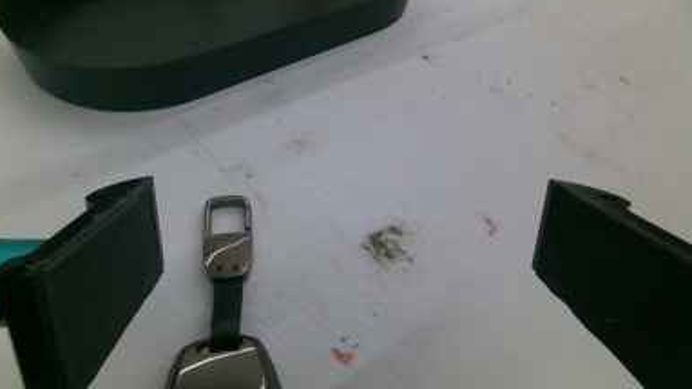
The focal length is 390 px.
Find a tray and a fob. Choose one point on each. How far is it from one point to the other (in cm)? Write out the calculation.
Tray: at (196, 37), depth ≈ 27.3 cm
Fob: at (223, 317), depth ≈ 14.6 cm
Offset in the image plane ≈ 15.5 cm
Depth offset = 27.3 - 14.6 = 12.7 cm
Total distance = √(offset in the image plane² + depth offset²) = √(15.5² + 12.7²) = 20.0 cm
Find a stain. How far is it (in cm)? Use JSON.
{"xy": [386, 241], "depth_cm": 18.6}
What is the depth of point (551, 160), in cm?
22.9
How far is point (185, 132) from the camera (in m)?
0.22
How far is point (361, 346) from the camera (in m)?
0.16
